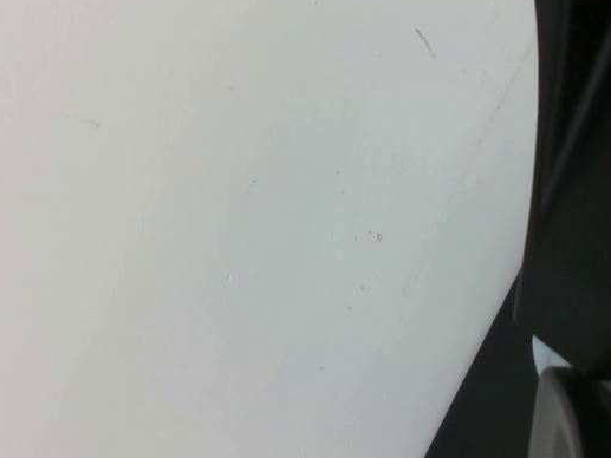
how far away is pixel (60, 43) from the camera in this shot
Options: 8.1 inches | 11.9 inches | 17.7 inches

17.7 inches

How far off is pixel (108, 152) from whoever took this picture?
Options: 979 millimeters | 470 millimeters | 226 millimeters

470 millimeters

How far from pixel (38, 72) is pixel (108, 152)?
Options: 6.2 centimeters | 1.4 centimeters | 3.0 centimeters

6.2 centimeters

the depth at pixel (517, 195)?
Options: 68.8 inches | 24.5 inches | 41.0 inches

24.5 inches

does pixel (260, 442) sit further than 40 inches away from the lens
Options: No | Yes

No

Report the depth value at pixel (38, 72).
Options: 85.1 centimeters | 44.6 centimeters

44.6 centimeters

